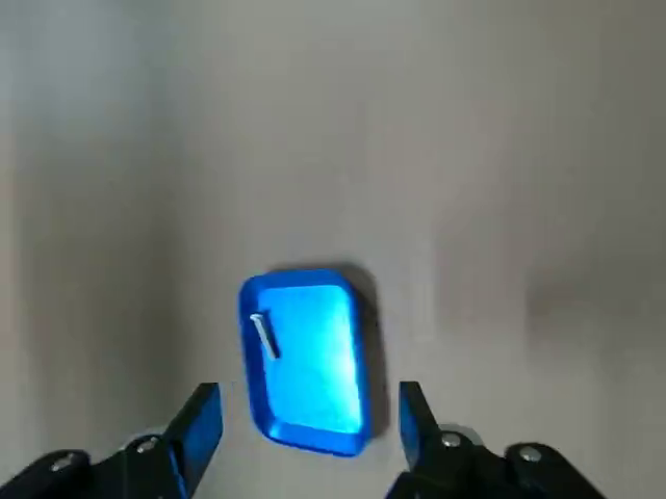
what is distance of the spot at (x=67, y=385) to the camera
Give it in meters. 0.426m.
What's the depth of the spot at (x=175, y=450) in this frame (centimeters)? 10.8cm.
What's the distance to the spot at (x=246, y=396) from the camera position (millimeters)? 284mm.
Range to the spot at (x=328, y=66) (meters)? 0.229m.
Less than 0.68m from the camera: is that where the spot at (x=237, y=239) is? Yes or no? Yes.
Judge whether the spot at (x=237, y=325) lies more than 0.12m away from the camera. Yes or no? Yes.
